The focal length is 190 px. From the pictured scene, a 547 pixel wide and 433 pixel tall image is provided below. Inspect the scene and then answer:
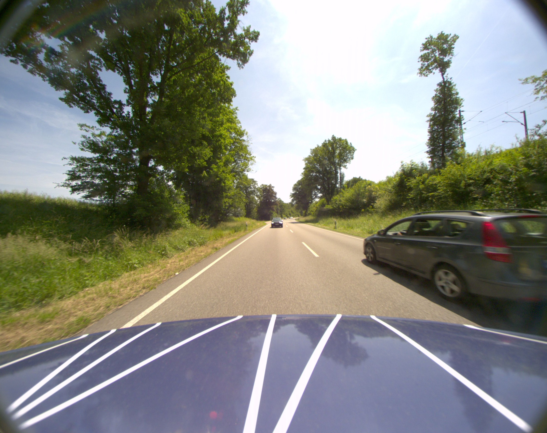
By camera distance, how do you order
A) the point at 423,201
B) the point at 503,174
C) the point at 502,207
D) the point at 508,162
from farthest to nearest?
the point at 423,201 → the point at 508,162 → the point at 503,174 → the point at 502,207

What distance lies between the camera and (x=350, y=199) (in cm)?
3036

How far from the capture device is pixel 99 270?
5.62 metres

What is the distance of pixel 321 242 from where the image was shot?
11901 mm

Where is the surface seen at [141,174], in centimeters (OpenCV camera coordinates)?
(-807, -266, 1169)

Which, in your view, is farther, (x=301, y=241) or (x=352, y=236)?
(x=352, y=236)

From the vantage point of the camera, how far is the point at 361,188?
99.1 feet

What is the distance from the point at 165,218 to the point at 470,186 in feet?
73.0

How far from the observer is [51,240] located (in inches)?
274

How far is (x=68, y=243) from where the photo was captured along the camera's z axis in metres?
6.99

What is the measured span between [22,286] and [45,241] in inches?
116

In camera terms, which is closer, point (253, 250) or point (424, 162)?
point (253, 250)

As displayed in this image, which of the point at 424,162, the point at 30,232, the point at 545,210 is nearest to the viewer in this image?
the point at 30,232

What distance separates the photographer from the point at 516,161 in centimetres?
1141

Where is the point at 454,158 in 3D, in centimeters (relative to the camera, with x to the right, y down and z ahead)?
(1982, -664, 2118)

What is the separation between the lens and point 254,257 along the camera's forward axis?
8102mm

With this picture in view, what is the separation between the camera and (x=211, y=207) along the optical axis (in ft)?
71.4

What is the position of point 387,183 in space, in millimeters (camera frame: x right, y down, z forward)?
(17995, -5549, 30571)

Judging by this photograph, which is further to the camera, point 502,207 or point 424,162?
point 424,162

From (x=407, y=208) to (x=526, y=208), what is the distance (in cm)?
916

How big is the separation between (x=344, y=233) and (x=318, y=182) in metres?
38.6

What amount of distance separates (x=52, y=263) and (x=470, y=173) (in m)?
22.5

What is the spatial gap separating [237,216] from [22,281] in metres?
44.2
